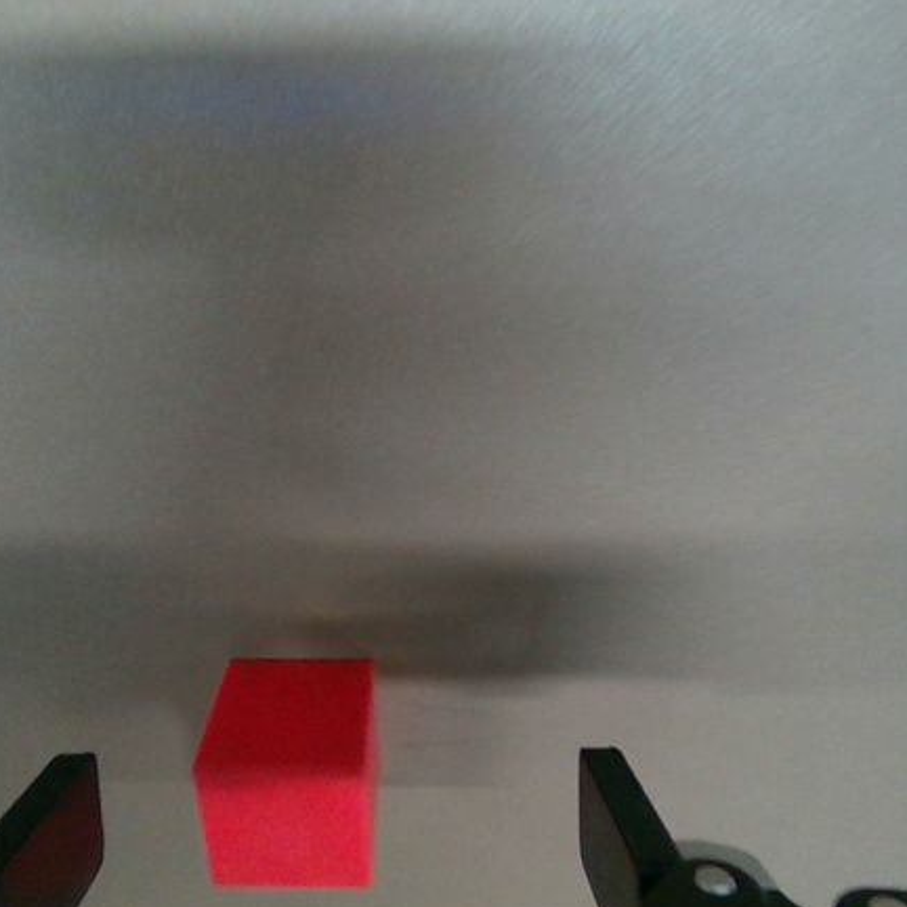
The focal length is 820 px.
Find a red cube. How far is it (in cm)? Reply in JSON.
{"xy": [290, 805], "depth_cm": 16.4}
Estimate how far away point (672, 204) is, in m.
0.15
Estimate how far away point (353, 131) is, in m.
0.14
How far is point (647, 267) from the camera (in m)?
0.15
